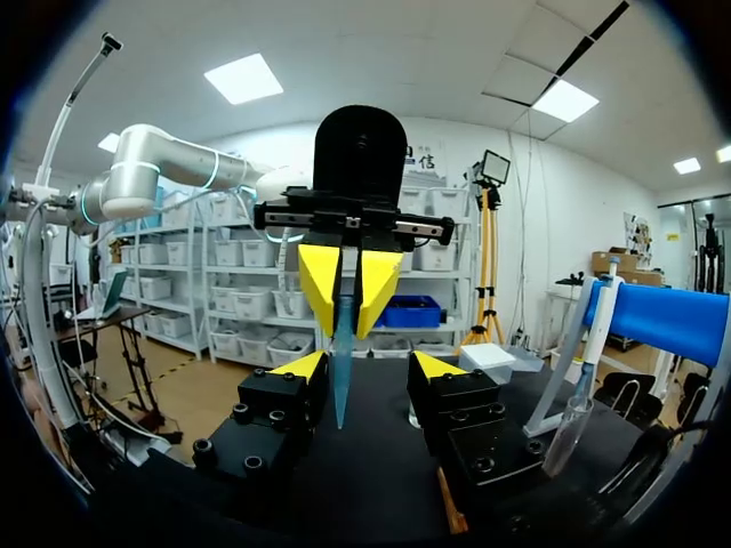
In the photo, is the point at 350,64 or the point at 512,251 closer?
the point at 350,64

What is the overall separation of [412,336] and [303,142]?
2.350 metres

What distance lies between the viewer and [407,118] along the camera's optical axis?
2288 mm

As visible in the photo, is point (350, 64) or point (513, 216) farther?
point (513, 216)

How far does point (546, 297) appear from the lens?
7.314 ft

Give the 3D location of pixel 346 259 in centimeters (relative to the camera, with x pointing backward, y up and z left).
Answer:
(-176.1, 5.0, 17.4)

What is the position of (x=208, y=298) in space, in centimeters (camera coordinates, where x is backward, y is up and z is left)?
(-198.2, -31.8, 160.1)

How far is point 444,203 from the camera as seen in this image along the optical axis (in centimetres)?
177.3

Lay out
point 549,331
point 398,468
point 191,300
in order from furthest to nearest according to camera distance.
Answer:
point 549,331 > point 191,300 > point 398,468

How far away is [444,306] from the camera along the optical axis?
2291mm

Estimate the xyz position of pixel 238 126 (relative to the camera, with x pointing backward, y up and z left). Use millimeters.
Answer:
(-2254, 1717, 1617)

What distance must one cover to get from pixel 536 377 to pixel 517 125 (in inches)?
111.02

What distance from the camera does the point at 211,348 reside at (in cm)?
188.8

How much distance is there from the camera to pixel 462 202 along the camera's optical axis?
5.705ft

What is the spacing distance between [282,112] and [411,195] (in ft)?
5.774

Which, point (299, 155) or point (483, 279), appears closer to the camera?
point (483, 279)

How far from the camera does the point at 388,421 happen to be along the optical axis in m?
0.373

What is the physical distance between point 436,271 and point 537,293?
150.0cm

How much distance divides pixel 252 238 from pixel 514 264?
2.787 meters

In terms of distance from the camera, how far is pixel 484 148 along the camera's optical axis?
2.252m

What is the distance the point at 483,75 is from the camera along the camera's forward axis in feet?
4.643

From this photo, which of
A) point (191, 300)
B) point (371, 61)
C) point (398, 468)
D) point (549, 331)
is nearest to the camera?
point (398, 468)

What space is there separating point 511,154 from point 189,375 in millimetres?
4047
